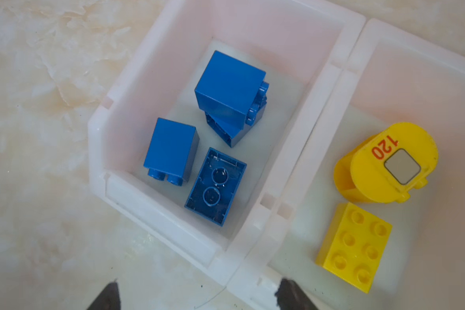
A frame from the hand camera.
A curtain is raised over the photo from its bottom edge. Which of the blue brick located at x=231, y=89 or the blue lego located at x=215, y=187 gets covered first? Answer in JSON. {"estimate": "the blue lego"}
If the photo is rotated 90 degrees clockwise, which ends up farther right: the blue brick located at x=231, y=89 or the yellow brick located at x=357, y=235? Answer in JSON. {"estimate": "the blue brick"}
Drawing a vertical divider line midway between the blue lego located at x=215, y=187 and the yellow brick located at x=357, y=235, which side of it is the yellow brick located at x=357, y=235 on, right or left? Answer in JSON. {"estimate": "right"}
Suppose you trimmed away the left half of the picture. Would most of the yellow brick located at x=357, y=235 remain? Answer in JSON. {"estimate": "yes"}
